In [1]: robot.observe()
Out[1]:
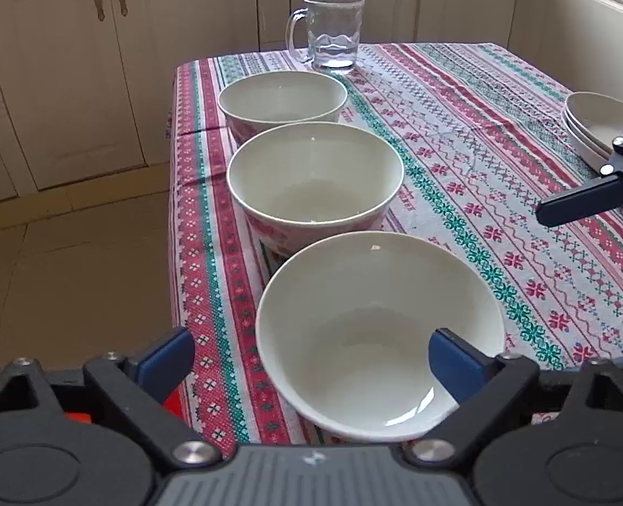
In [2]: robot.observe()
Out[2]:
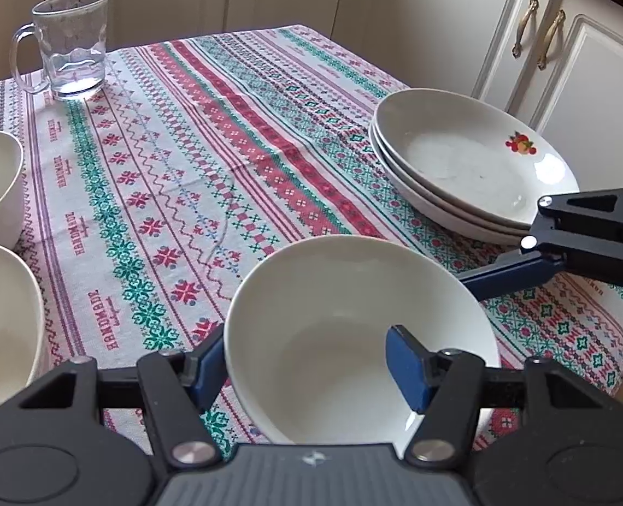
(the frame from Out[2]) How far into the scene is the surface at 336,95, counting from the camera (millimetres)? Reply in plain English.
About 406 millimetres.
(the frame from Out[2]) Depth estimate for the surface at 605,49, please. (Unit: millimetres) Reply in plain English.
It's about 562 millimetres away.
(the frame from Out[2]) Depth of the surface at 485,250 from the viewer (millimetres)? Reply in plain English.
Depth: 279 millimetres.
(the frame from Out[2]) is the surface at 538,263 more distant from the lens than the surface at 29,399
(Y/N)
Y
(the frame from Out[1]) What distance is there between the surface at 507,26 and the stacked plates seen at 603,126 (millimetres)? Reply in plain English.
I'd say 976 millimetres.
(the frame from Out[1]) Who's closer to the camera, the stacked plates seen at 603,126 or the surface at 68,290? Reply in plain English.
Should be the stacked plates seen at 603,126.
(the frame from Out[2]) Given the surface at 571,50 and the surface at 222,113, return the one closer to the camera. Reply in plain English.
The surface at 222,113 is the nearer one.
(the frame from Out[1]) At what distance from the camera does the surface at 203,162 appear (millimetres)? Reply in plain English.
Estimated at 346 millimetres.
